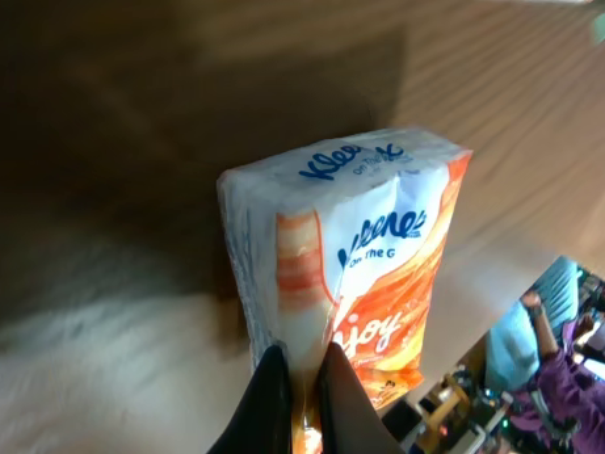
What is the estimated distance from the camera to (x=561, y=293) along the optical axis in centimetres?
131.2

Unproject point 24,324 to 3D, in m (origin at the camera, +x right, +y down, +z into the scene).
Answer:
(-0.046, 0.016, 0.069)

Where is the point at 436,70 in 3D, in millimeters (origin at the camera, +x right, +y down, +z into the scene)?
(35, -41, 112)

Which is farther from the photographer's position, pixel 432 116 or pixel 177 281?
pixel 432 116

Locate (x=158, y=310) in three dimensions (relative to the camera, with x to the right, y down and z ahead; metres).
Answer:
(-0.030, 0.017, 0.088)

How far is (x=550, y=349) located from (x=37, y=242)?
1634 millimetres

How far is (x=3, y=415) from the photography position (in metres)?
0.075

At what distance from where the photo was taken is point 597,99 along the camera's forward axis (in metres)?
0.238

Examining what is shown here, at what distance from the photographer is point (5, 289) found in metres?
0.063

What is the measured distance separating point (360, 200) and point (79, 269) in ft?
0.165

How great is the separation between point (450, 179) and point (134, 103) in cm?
7.1

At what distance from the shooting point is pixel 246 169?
0.268 ft

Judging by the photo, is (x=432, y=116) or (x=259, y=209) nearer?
(x=259, y=209)

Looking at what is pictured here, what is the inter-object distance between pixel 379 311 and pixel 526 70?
0.107 metres

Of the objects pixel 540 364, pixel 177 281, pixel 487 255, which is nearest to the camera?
pixel 177 281

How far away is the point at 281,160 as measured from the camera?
86 millimetres

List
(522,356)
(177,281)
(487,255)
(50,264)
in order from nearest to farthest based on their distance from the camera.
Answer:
(50,264) → (177,281) → (487,255) → (522,356)

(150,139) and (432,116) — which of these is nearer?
(150,139)

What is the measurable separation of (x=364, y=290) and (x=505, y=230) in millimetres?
185

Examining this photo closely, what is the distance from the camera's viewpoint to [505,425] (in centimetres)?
145.5

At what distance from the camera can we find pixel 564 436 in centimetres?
141.6

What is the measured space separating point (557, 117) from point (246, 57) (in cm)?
19.0

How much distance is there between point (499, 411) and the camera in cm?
143.6
